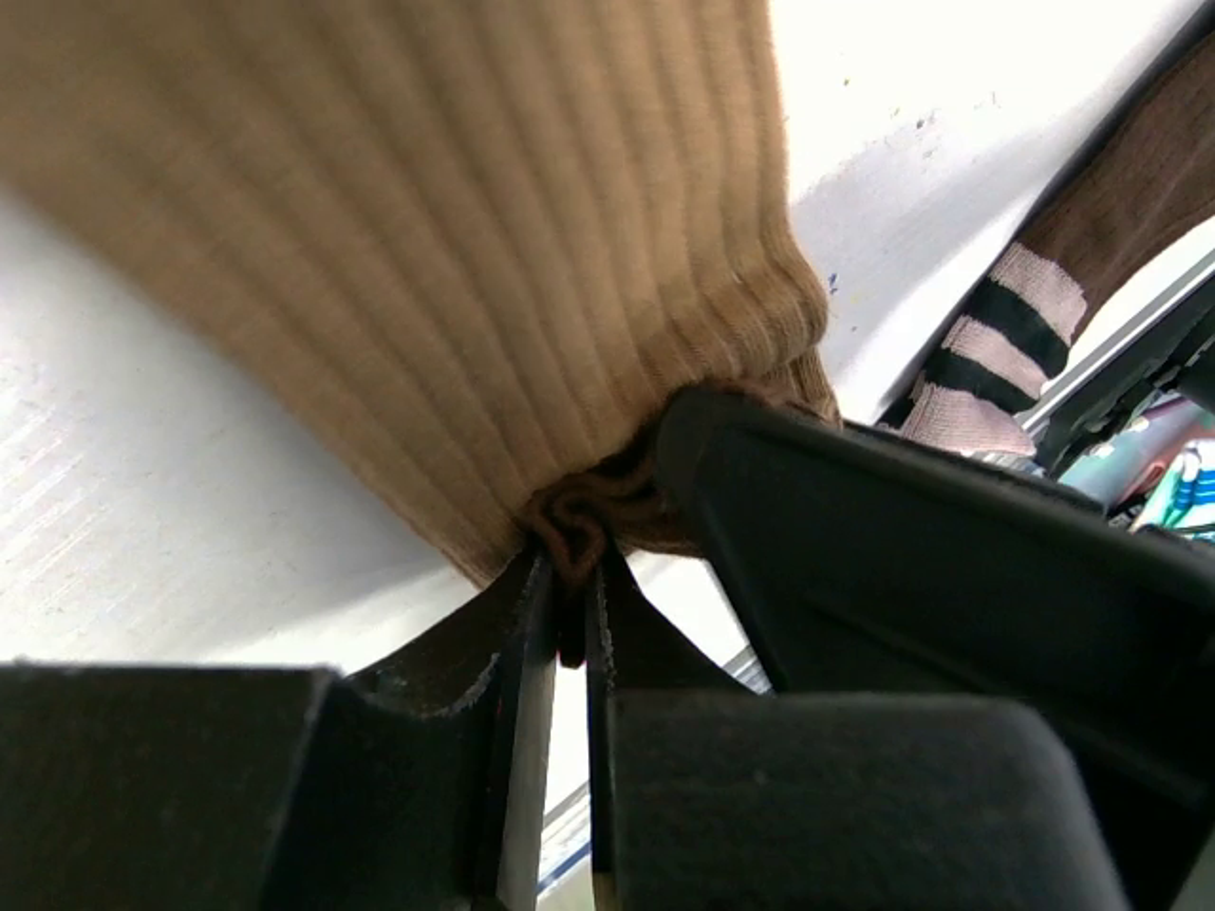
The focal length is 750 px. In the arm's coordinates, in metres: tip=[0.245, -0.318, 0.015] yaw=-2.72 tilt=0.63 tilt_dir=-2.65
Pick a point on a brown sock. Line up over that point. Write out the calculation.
Brown sock: at (479, 226)
Going straight down, the gripper lands at: (559, 529)
Gap right in the picture ≈ -0.009 m
Gap up in the picture ≈ 0.074 m
Picture right, in the arm's axes = (cos(yaw), sin(yaw)) = (cos(-2.72), sin(-2.72)) = (-0.912, -0.409)
Picture up, in the arm's axes = (-sin(yaw), cos(yaw)) = (0.409, -0.912)
Move = gap right × picture right + gap up × picture up = -0.009 × (-0.912, -0.409) + 0.074 × (0.409, -0.912) = (0.038, -0.064) m
New position = tip + move = (0.245, -0.318) + (0.038, -0.064) = (0.283, -0.382) m
Length of the move = √(0.038² + (-0.064)²) = 0.074 m
Lined up before moving (within 0.02 m)? 0.074 ≥ 0.02, so no
